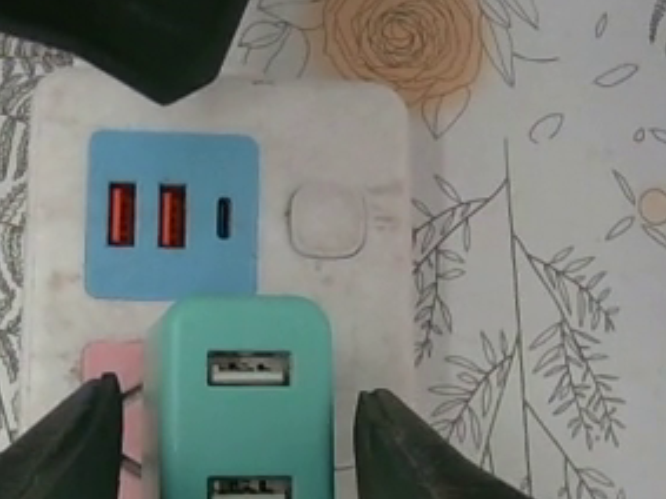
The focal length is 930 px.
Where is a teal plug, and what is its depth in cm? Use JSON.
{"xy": [238, 481], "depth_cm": 13.2}
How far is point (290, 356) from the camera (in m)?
0.137
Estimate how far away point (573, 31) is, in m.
0.236
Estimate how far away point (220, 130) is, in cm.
18.8
